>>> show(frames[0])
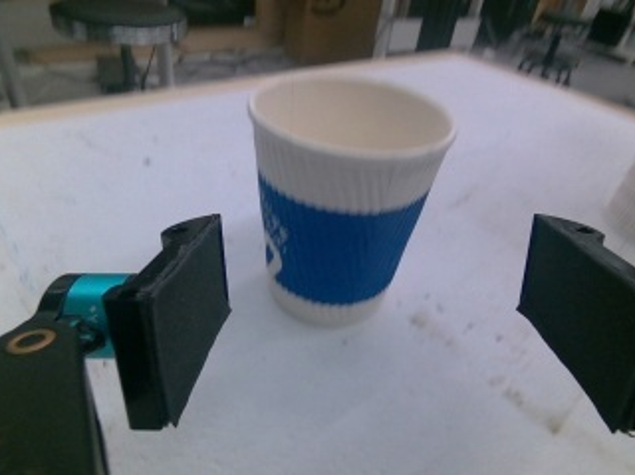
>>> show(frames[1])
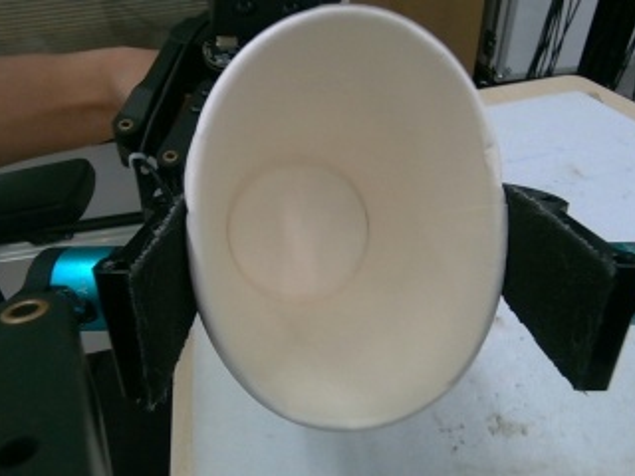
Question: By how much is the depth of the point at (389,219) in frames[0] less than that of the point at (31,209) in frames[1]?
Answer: 20.4cm.

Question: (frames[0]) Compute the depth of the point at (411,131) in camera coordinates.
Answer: 18.1cm.

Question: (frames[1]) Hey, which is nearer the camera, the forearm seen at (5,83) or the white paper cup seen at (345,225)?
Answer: The white paper cup.

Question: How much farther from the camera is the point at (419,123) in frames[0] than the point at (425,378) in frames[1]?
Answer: 7.5cm.

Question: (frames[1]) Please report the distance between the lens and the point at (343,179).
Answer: 14.4cm.

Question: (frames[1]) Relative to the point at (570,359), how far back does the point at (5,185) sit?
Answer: 29.7cm.

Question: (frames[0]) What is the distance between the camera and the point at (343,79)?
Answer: 18.6cm.

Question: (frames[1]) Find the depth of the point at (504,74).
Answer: 193.3cm.

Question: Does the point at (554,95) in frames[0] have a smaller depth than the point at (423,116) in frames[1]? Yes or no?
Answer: No.

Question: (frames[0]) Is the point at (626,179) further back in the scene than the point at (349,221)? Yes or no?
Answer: Yes.

